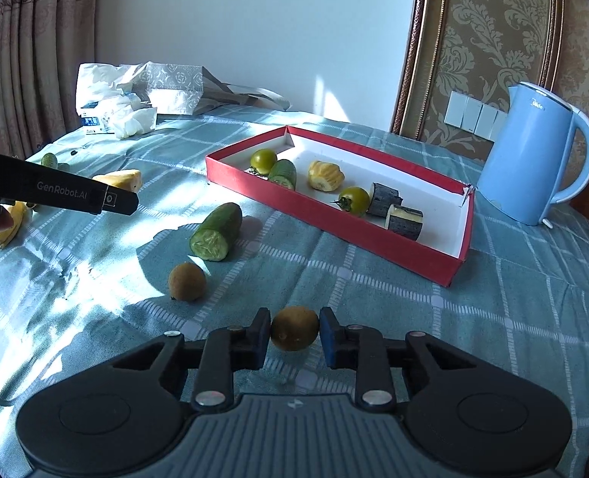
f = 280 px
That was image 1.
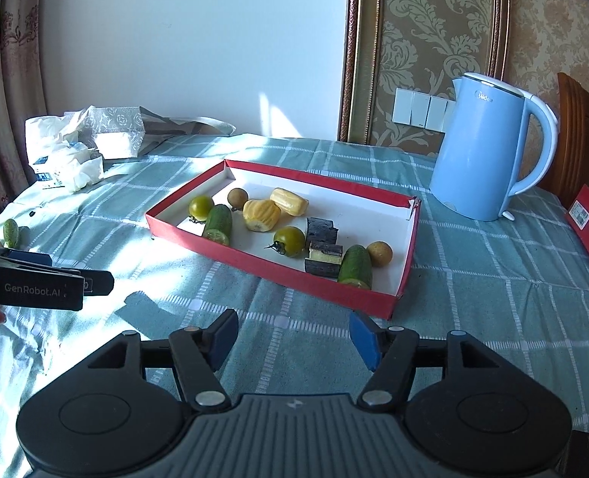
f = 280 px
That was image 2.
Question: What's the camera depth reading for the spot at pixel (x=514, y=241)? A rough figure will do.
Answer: 37 cm

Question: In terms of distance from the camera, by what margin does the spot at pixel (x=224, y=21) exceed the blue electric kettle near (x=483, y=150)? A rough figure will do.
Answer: 24 cm

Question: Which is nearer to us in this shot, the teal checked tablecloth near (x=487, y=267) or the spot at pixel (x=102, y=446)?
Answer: The spot at pixel (x=102, y=446)

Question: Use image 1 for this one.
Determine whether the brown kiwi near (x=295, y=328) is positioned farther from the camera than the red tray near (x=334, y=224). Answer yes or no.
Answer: No

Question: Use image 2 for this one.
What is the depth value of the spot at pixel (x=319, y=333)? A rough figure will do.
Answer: 25 cm

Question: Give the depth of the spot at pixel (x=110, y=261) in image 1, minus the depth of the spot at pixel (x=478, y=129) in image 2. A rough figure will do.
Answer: -12 cm

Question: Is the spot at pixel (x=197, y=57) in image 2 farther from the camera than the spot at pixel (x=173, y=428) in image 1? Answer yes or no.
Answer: Yes

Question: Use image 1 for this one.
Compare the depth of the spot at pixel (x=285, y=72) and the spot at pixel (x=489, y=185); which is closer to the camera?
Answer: The spot at pixel (x=489, y=185)

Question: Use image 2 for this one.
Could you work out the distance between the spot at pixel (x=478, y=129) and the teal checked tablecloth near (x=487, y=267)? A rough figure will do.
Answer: 21 cm

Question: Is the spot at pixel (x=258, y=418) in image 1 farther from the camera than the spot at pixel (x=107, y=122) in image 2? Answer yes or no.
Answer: No

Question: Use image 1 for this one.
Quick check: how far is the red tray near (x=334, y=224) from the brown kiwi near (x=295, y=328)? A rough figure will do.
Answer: 16 cm

